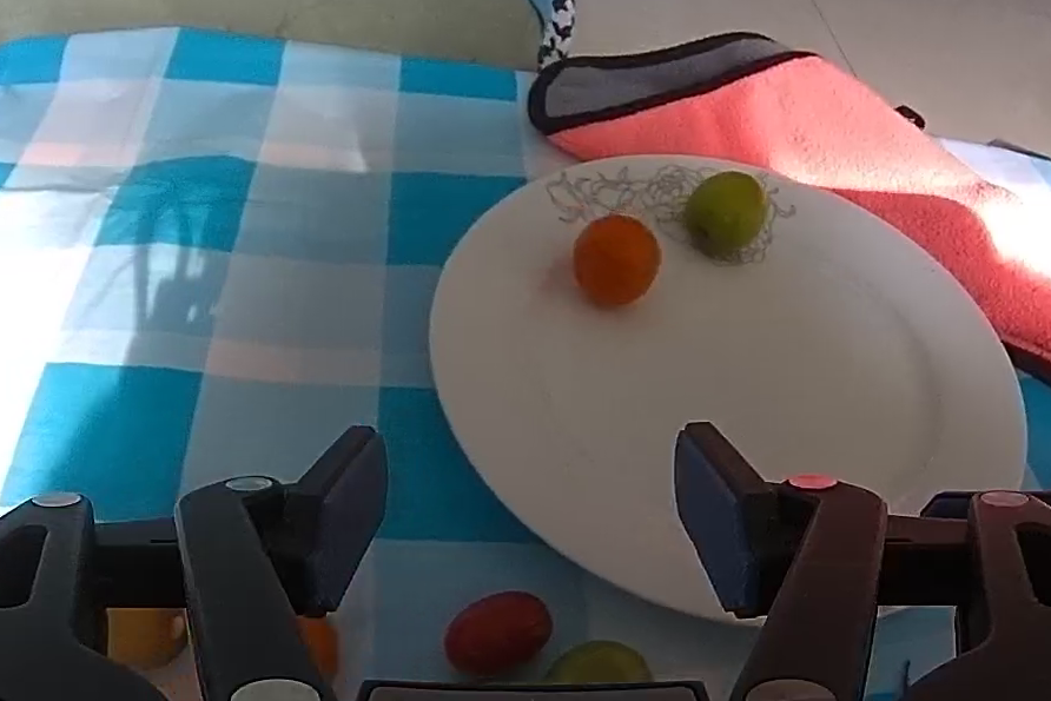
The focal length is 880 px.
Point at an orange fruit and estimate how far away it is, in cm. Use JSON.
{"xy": [617, 259], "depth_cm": 29.3}
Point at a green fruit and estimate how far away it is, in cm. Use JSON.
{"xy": [726, 212], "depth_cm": 31.7}
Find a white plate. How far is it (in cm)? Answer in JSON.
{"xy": [771, 422], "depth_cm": 27.2}
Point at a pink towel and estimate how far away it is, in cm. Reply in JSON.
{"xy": [888, 198], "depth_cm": 35.0}
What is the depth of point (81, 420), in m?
0.241
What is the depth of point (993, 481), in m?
0.247
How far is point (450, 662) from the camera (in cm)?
20.4
